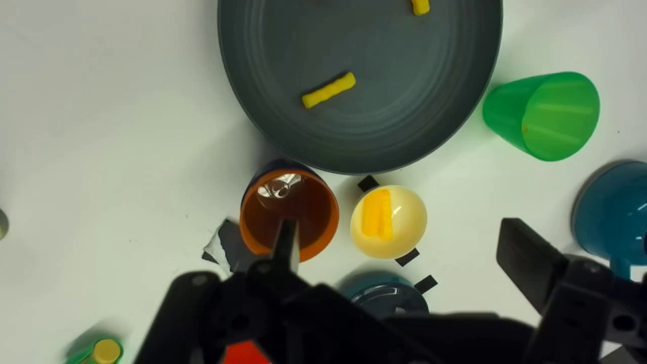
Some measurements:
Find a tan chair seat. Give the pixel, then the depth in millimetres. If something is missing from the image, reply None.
None

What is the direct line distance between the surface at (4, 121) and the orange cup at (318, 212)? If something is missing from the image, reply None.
281 millimetres

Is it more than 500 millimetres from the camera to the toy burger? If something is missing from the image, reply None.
None

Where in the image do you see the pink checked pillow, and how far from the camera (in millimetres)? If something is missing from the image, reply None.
None

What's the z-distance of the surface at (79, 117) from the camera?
329 millimetres

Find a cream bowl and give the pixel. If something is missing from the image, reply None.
(397, 240)

